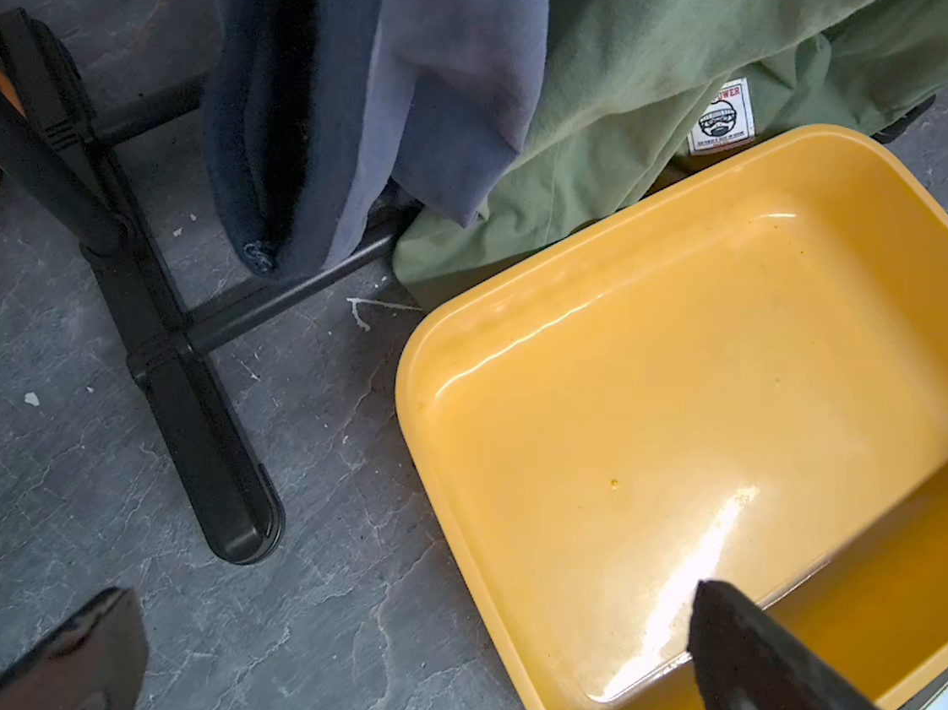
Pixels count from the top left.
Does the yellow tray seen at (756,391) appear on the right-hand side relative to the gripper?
yes
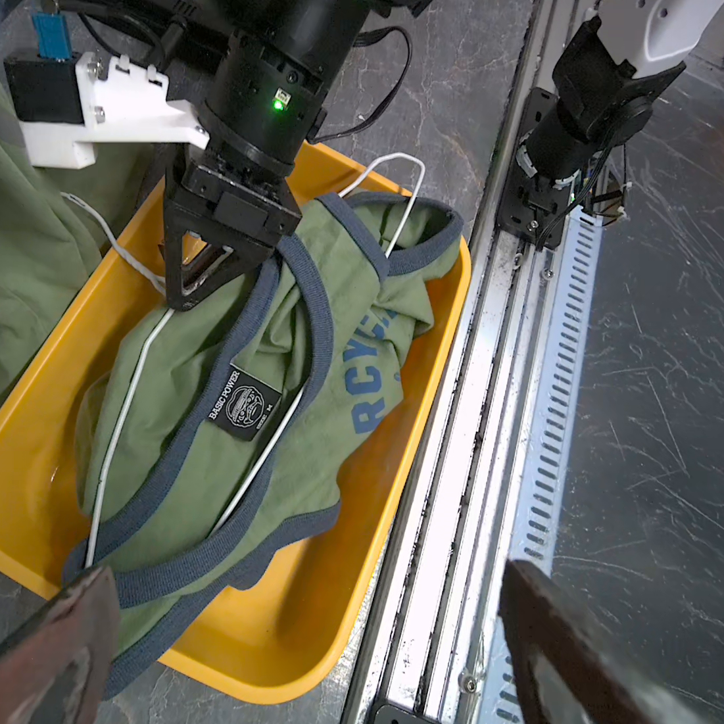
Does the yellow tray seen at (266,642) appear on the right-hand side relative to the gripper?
no
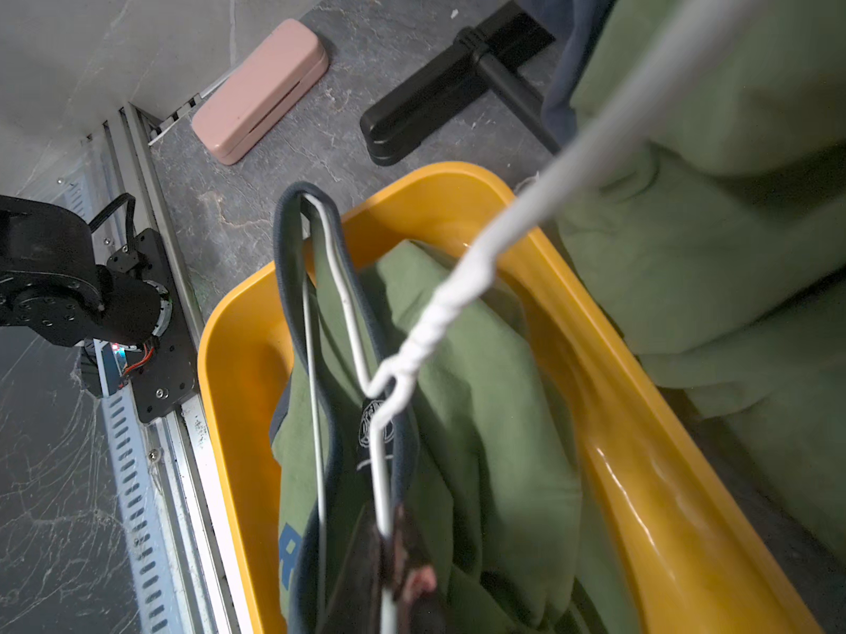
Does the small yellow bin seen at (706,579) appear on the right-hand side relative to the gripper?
yes
